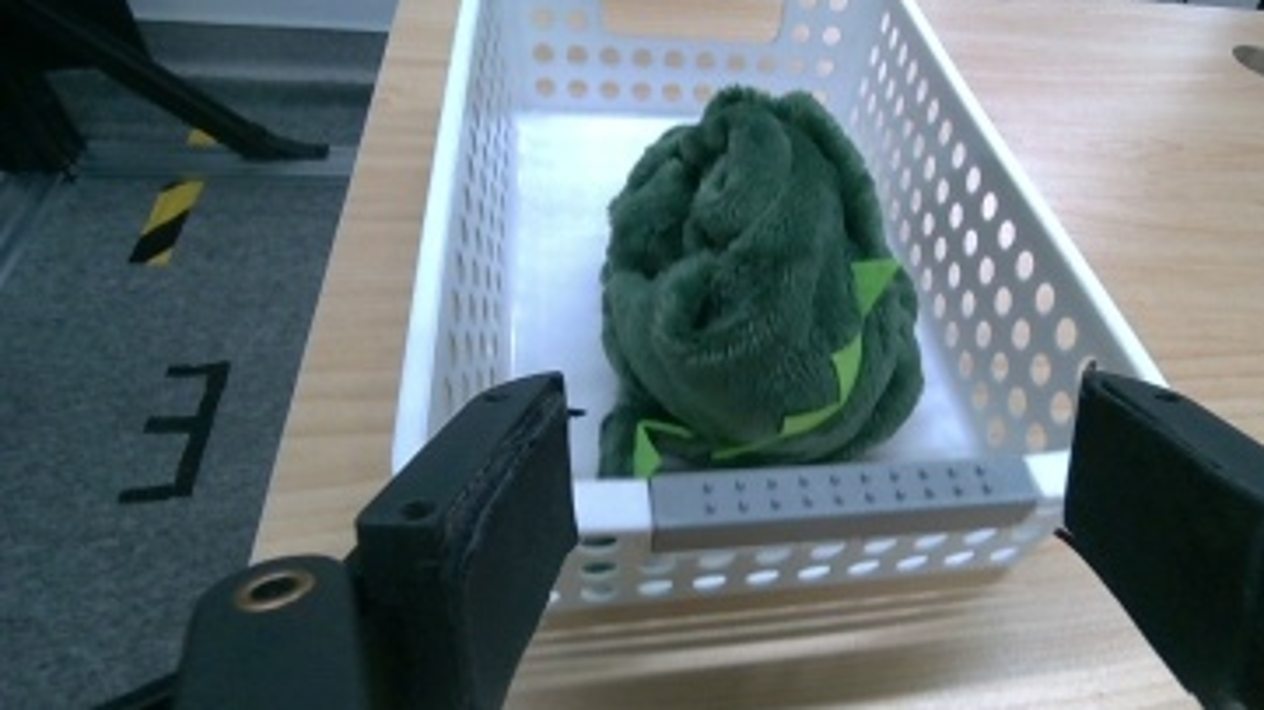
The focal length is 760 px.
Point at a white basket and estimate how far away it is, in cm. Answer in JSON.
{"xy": [565, 89], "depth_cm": 33.7}
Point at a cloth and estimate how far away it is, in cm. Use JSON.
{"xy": [761, 299], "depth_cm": 16.7}
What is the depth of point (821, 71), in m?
0.350
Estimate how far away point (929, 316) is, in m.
0.285
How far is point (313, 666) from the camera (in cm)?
5.5
